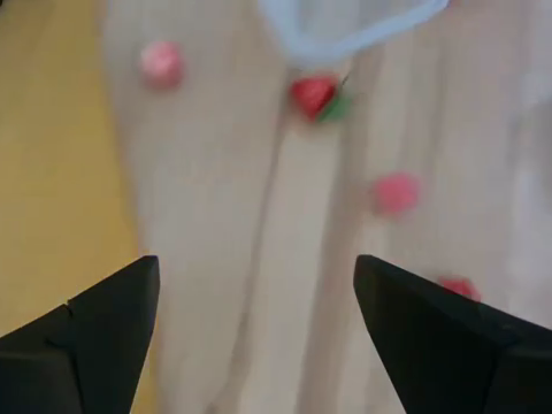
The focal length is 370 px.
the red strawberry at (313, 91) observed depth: 26.9 cm
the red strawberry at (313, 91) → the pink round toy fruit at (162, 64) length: 11.1 cm
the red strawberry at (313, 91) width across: 3.1 cm
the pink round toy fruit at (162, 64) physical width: 3.0 cm
